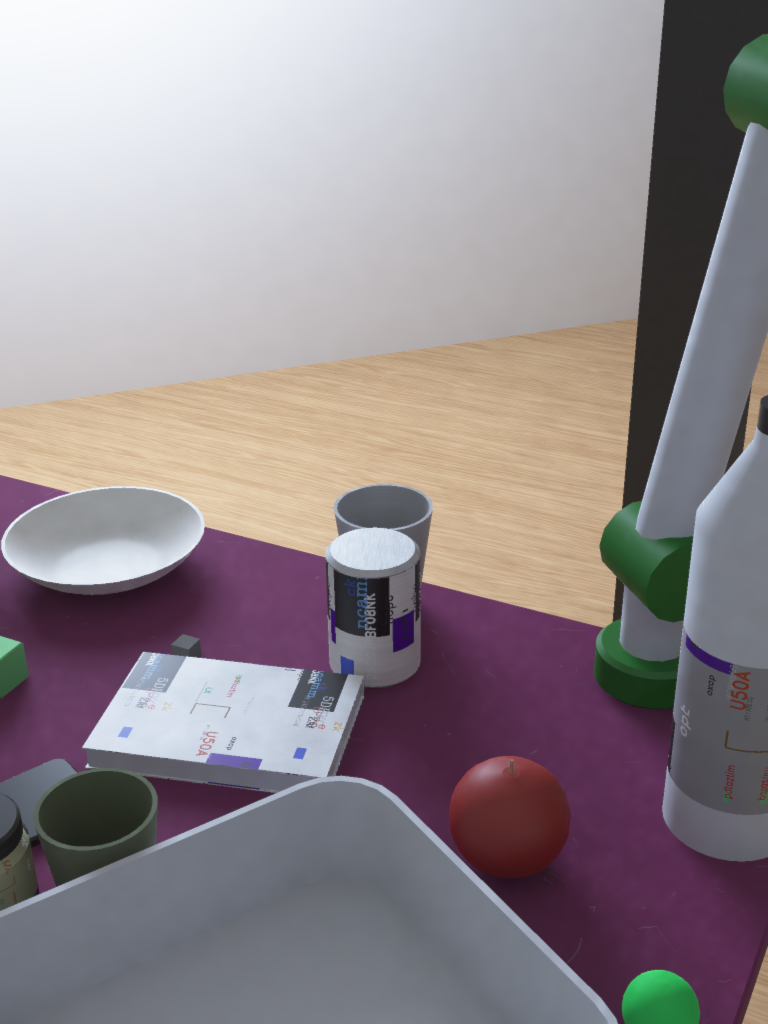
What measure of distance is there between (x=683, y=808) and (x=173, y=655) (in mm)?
418

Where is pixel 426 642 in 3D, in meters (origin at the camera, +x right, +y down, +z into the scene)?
(0.036, 0.109, 1.102)

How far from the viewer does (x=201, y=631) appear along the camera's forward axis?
1121mm

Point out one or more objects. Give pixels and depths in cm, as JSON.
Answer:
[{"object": "can", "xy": [374, 606], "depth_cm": 100.3}, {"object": "cube", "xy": [186, 646], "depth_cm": 107.1}]

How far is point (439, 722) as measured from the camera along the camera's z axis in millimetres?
1006

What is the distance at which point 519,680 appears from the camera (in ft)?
3.454

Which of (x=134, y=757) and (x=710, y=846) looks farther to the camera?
(x=134, y=757)

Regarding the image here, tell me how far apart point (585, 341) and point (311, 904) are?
351.5cm

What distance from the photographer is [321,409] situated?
375.0 centimetres

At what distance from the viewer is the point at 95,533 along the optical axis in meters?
1.259

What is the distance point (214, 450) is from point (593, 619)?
123.0cm

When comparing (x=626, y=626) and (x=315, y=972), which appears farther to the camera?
(x=626, y=626)

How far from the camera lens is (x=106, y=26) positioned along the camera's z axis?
341.8 centimetres

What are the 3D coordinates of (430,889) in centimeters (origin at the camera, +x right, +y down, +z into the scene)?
(2.8, 22.8, 79.2)

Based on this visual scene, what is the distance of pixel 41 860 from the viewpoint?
880 millimetres

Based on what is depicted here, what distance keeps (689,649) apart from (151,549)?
1.905 ft

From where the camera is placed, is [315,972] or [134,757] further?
[134,757]

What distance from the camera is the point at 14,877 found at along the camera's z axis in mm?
765
